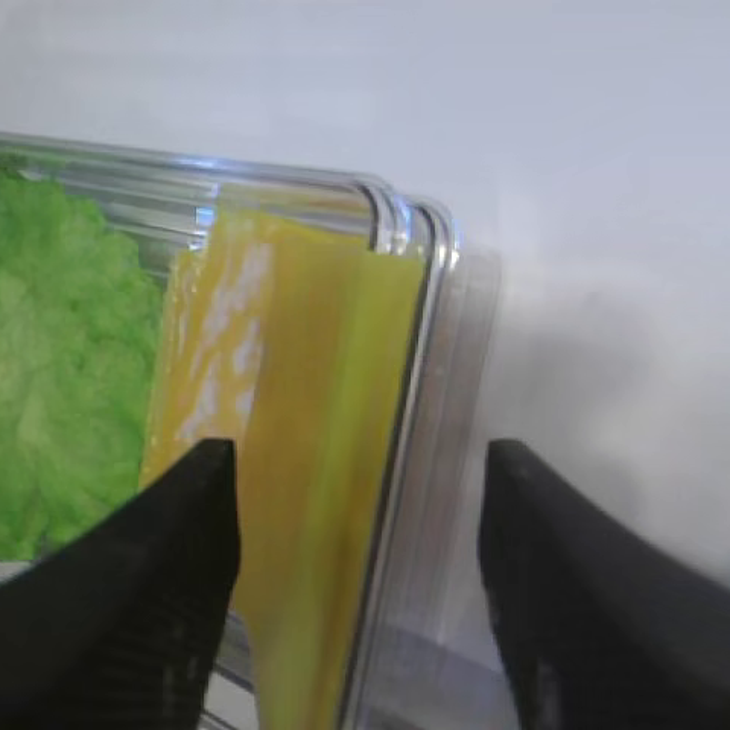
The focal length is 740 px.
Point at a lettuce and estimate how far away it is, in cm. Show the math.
Location: (17, 311)
Edge pixels: (15, 171), (15, 558)
Apparent span = 558 - 171 = 387 px
True span ≈ 12.1 cm
Depth = focal length · true span / apparent span = 740 · 12.1 / 387 = 23.1 cm
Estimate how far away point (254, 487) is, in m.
0.158
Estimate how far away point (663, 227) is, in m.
0.171
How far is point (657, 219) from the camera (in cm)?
17.2
